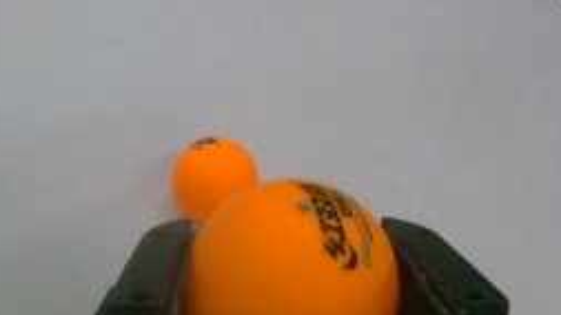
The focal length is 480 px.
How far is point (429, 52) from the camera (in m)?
0.364
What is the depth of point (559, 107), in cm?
36.4
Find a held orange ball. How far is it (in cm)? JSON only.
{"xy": [291, 285], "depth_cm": 6.6}
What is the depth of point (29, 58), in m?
0.265
